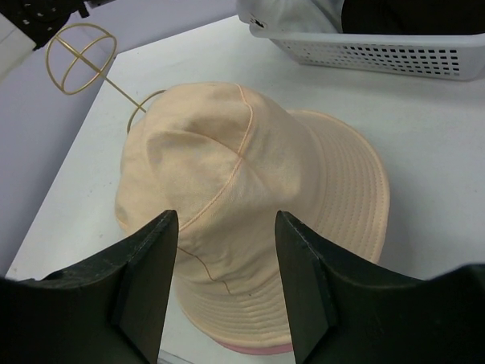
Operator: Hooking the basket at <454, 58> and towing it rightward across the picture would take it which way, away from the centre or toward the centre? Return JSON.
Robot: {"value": "away from the centre"}
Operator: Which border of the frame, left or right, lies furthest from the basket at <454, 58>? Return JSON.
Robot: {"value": "left"}
